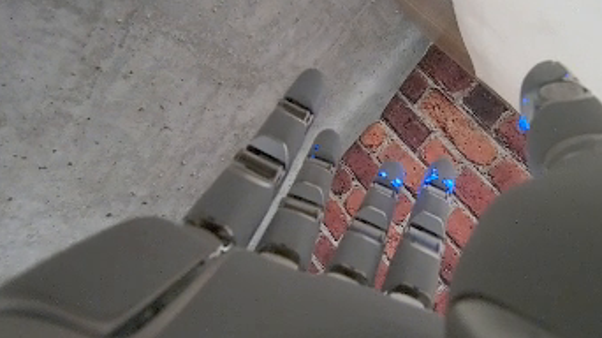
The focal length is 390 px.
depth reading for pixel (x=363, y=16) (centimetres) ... 77.2
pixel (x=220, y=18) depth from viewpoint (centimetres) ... 60.1
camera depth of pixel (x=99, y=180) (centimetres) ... 67.1
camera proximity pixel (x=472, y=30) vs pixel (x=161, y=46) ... pixel (x=472, y=30)
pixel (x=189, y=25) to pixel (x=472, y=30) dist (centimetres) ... 37.9
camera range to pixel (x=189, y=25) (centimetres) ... 58.1
